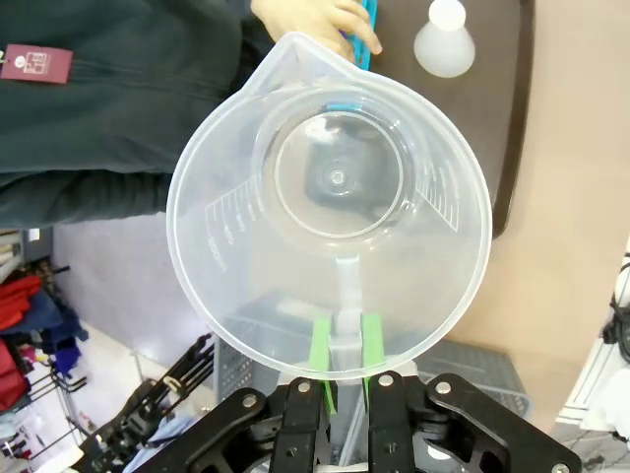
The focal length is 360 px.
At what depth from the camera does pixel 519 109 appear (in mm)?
402

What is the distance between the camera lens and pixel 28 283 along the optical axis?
6.227ft

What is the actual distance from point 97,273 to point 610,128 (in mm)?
2543

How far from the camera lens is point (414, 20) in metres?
0.429

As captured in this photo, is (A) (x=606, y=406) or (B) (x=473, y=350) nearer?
(B) (x=473, y=350)

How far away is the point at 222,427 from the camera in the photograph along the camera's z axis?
0.290 ft

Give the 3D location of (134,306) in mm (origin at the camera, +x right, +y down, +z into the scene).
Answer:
(-1130, 399, 1984)

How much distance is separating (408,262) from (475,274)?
52mm

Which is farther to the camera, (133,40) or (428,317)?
(133,40)

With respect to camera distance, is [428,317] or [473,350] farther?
[473,350]

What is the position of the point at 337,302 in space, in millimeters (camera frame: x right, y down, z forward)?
(8, 26, 154)

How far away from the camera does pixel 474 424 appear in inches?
3.18

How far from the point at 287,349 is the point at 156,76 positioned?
1.466 feet

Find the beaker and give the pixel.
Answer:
[329,203]

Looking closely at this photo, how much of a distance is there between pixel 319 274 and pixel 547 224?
0.425 metres

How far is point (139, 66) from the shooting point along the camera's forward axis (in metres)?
0.388

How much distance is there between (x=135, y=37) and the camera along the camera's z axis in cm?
36.2

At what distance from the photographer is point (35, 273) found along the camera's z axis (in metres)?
2.081
